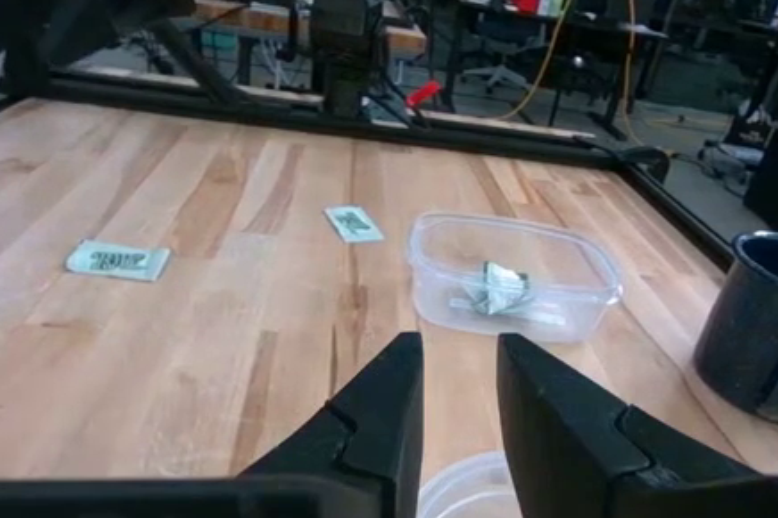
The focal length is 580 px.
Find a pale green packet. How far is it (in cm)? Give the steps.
Position in the image: (106, 259)
Edges: (71, 255), (164, 266)
Size in the image = √((164 − 71)² + (266 − 255)²) = 94 px
Real size ≈ 6.3 cm
Depth = focal length × real size ÷ size in the image = 580 × 6.3 ÷ 94 = 38.9 cm
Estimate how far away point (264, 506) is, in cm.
3.5
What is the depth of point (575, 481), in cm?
7.2
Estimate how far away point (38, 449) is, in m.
0.254
